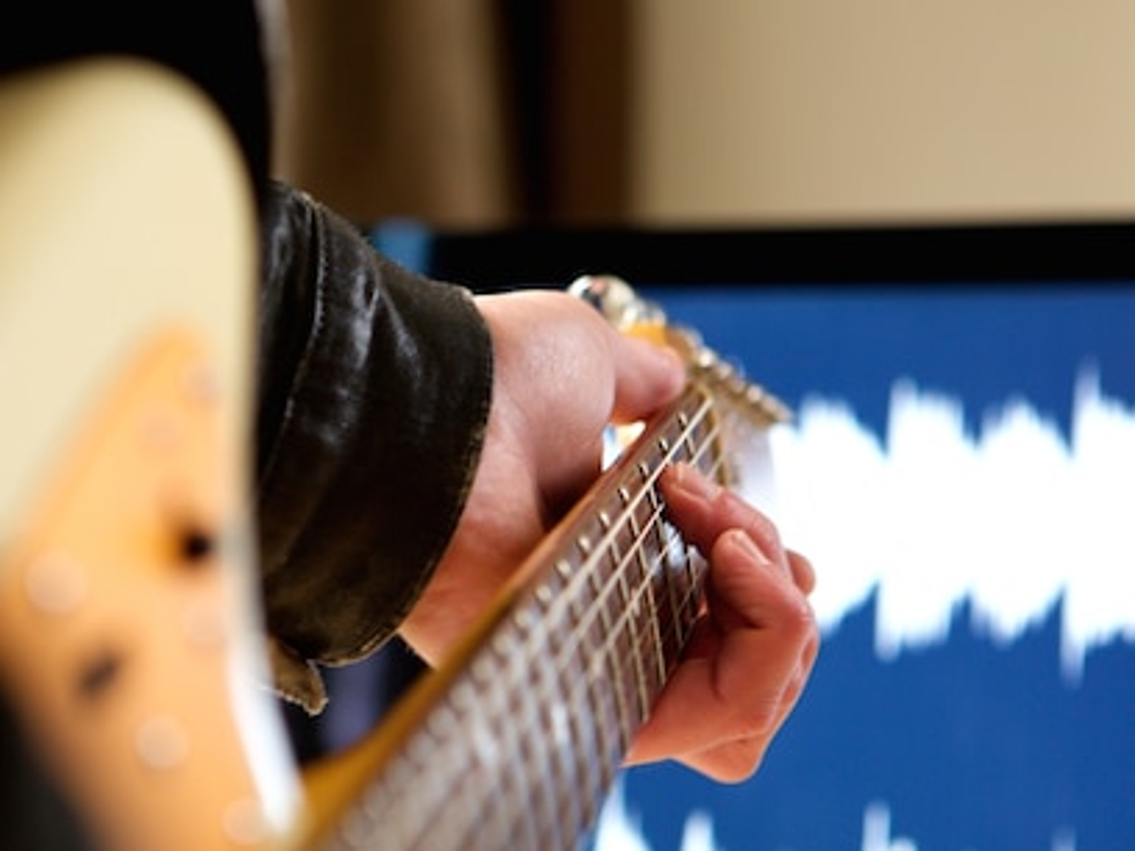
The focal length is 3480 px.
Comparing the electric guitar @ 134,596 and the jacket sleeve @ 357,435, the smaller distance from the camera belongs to the electric guitar.
